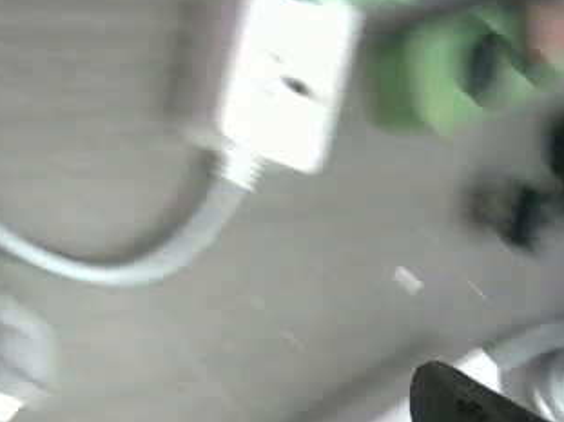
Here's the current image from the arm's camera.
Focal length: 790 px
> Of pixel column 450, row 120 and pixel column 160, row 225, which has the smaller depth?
Of pixel column 160, row 225 and pixel column 450, row 120, the one nearer the lens is pixel column 160, row 225.
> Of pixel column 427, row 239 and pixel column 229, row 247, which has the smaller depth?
Of pixel column 229, row 247 and pixel column 427, row 239, the one nearer the lens is pixel column 229, row 247.
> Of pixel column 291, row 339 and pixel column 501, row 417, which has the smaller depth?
Of pixel column 501, row 417 and pixel column 291, row 339, the one nearer the lens is pixel column 501, row 417.
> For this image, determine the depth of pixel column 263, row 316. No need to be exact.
Relative to the camera, pixel column 263, row 316 sits at a depth of 36 cm.
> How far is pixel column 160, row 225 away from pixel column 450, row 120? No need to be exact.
The actual distance between pixel column 160, row 225 and pixel column 450, row 120 is close to 15 cm.
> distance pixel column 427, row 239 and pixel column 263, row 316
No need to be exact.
The estimated distance from pixel column 263, row 316 to pixel column 427, row 239 is 12 cm.
